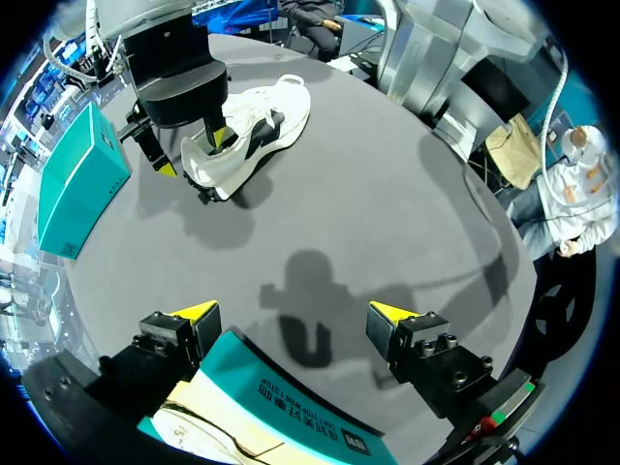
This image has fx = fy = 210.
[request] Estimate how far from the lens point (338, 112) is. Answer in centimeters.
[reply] roughly 39.3 centimeters
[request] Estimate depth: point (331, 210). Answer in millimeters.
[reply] roughly 331 millimeters
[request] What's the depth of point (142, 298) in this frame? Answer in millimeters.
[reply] roughly 275 millimeters
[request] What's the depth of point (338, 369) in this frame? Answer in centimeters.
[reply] roughly 26.5 centimeters
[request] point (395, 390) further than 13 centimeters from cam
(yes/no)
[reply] yes
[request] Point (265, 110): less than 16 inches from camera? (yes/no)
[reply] yes
